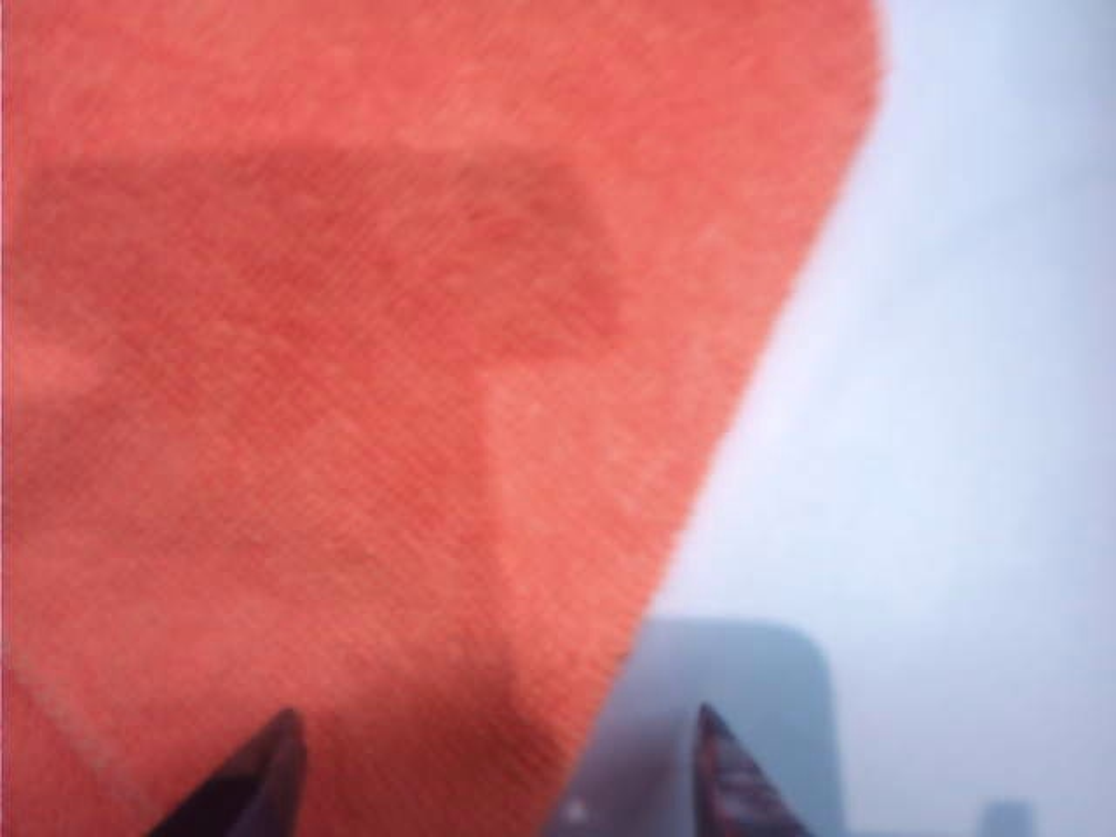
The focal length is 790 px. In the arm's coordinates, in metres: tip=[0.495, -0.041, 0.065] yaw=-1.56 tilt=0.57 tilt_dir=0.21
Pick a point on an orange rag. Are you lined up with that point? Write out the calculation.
Orange rag: pixel (393, 295)
Spot straight below the gripper: (513, 708)
Error right in the picture ≈ -0.017 m
Error up in the picture ≈ 0.055 m
Picture right, in the arm's axes = (cos(yaw), sin(yaw)) = (cos(-1.56), sin(-1.56)) = (0.011, -1.000)
Picture up, in the arm's axes = (-sin(yaw), cos(yaw)) = (1.000, 0.011)
Move = error right × picture right + error up × picture up = -0.017 × (0.011, -1.000) + 0.055 × (1.000, 0.011) = (0.055, 0.018) m
Goal = tip + move = (0.495, -0.041) + (0.055, 0.018) = (0.550, -0.023) m
Distance to move = √(0.055² + 0.018²) = 0.058 m
Lined up (within 0.02 m)? 0.058 ≥ 0.02, so no
